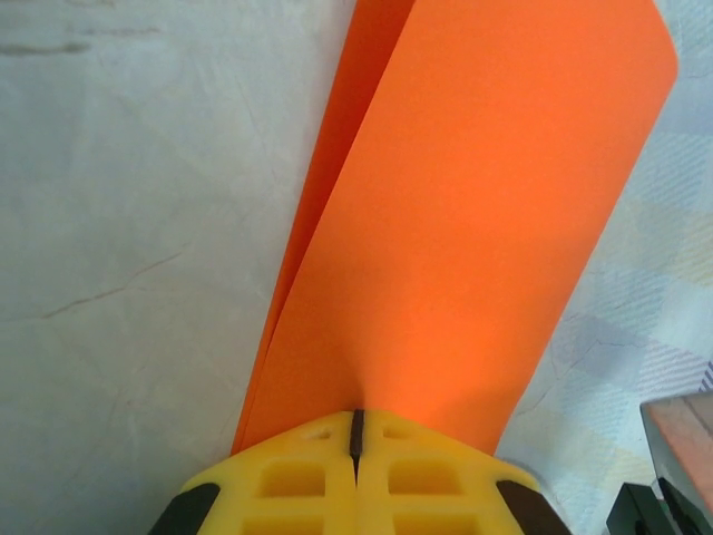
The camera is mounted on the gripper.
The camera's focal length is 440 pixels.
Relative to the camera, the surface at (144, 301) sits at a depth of 50 millimetres.
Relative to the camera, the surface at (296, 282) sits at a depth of 63 millimetres.
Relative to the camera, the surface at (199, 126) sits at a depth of 47 millimetres.
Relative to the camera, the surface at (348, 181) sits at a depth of 63 millimetres.
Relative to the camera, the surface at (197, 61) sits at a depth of 45 millimetres.
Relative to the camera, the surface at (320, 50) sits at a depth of 54 millimetres.
